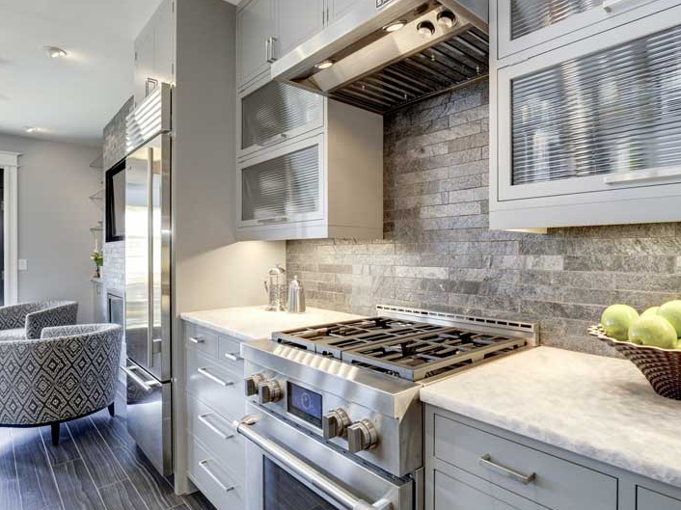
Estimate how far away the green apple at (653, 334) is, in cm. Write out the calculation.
Opposite edges: (628, 328), (677, 336)
Real size ≈ 10.9 cm
Apparent size = √((677 − 628)² + (336 − 328)²) = 50 px
Focal length ≈ 430 px
Distance = focal length × real size / apparent size = 430 × 10.9 / 50 = 93.7 cm
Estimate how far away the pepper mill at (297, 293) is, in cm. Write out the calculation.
Opposite edges: (296, 275), (296, 312)
Real size ≈ 20.5 cm
Apparent size = 312 − 275 = 37 px
Distance = focal length × real size / apparent size = 430 × 20.5 / 37 = 238.2 cm
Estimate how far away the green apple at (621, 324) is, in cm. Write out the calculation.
Opposite edges: (625, 304), (611, 337)
Real size ≈ 8.8 cm
Apparent size = √((625 − 611)² + (337 − 304)²) = 36 px
Distance = focal length × real size / apparent size = 430 × 8.8 / 36 = 105.1 cm
